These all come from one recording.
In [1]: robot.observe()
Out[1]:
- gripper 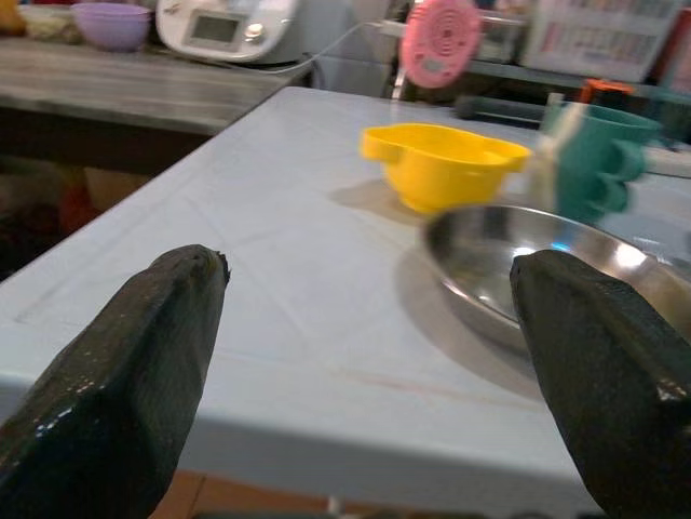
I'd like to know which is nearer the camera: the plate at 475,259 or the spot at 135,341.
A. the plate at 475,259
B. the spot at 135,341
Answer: B
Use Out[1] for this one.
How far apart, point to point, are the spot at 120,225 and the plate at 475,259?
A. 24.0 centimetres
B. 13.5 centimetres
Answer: A
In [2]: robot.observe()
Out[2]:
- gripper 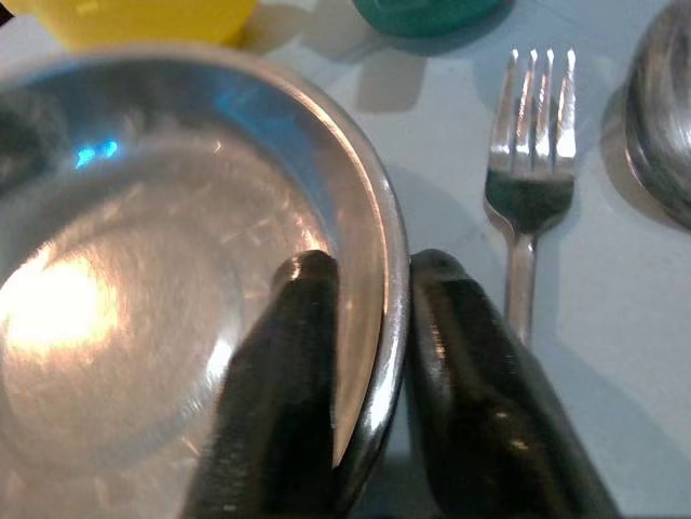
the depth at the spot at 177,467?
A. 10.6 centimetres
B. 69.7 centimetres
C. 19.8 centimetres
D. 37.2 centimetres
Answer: A
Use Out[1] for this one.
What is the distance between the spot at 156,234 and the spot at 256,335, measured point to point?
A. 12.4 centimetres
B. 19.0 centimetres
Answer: A
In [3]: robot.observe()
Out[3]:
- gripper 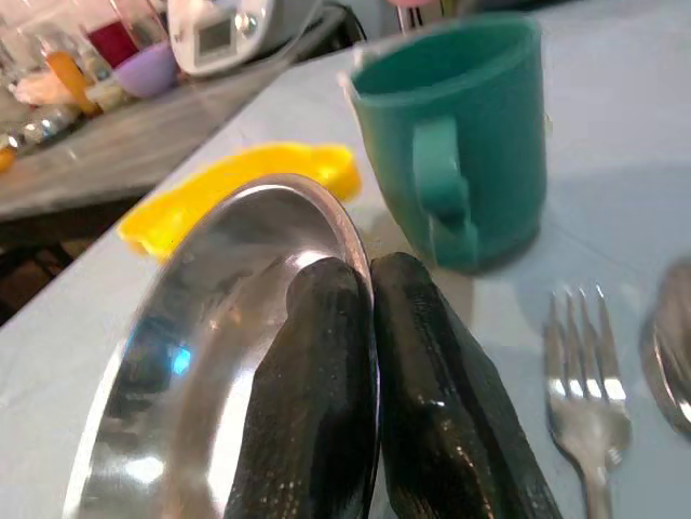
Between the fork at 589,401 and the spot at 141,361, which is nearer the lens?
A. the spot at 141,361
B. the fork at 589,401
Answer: B
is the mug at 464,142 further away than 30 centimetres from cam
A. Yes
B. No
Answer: B
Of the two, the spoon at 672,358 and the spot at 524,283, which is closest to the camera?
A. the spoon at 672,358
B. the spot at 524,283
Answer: A
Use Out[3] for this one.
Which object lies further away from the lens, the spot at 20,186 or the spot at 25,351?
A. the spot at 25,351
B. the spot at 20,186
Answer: B
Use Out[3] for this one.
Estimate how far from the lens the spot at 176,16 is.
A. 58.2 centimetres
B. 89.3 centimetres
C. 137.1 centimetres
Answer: B
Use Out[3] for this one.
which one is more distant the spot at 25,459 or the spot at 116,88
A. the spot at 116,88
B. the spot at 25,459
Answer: A
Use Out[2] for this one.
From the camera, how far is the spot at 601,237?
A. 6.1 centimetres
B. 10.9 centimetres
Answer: B
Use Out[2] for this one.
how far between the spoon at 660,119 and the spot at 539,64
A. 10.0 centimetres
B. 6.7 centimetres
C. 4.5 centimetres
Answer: C
